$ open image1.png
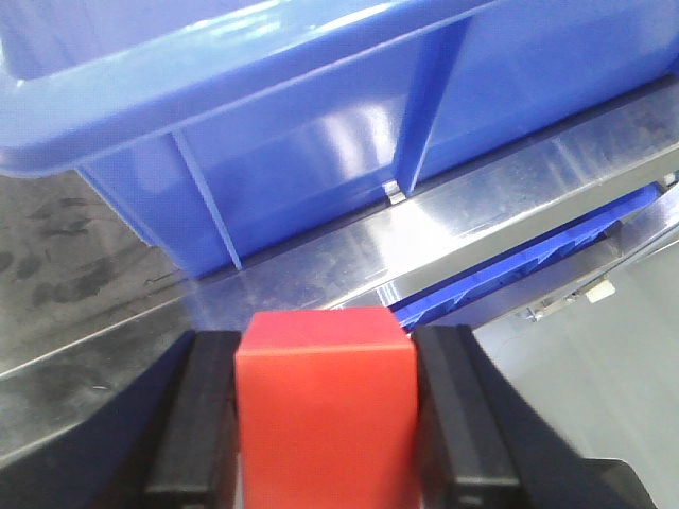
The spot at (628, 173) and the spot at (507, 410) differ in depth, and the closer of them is the spot at (507, 410).
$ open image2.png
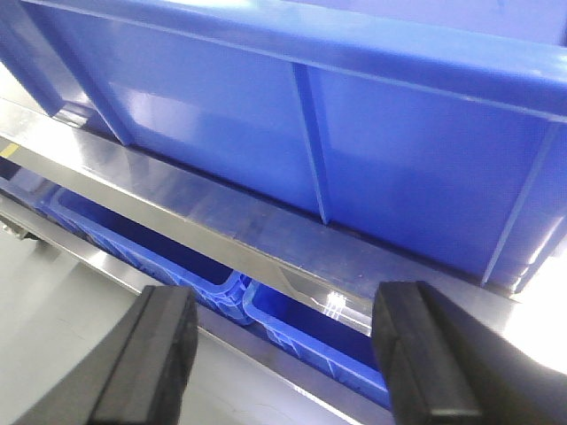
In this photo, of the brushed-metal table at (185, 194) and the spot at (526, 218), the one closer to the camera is the spot at (526, 218).
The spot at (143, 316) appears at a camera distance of 4.0 inches.
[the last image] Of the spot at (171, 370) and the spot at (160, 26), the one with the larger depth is the spot at (160, 26).
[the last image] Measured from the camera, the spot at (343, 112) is 8.4 inches away.
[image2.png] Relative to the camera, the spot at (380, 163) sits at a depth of 9.0 inches.
